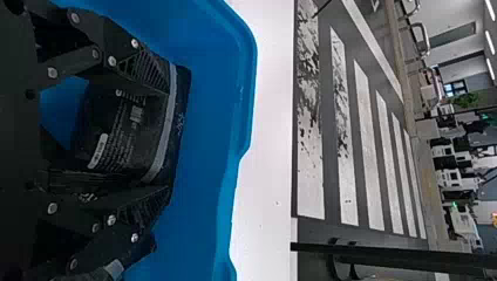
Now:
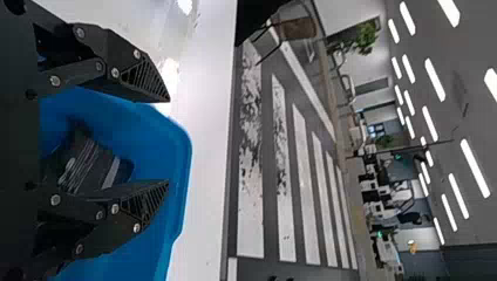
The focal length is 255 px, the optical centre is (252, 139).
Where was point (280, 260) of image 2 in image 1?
[342, 223]
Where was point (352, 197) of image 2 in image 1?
[421, 163]
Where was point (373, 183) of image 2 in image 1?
[448, 148]
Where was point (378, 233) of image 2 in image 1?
[452, 203]
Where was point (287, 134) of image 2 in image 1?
[348, 93]
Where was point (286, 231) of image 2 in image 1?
[348, 194]
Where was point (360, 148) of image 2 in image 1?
[433, 108]
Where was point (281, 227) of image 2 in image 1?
[343, 190]
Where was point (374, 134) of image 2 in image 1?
[452, 92]
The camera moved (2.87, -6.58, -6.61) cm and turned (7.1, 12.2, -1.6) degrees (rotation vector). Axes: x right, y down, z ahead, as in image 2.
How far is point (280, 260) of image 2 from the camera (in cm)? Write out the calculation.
Match in image 1: (342, 223)
Lens distortion: small
Corrected for the turn = (342, 223) rotated by (-7.1, -12.2, 1.6) degrees = (284, 256)
Disparity in x = 284 - 280 = 4 px, too small to triangulate
Depth ≈ 228.5 cm
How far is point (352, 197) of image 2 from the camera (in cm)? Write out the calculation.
Match in image 1: (421, 163)
Lens distortion: small
Corrected for the turn = (421, 163) rotated by (-7.1, -12.2, 1.6) degrees = (353, 195)
Disparity in y = 195 - 197 = -2 px, too small to triangulate
Depth ≈ 619.3 cm
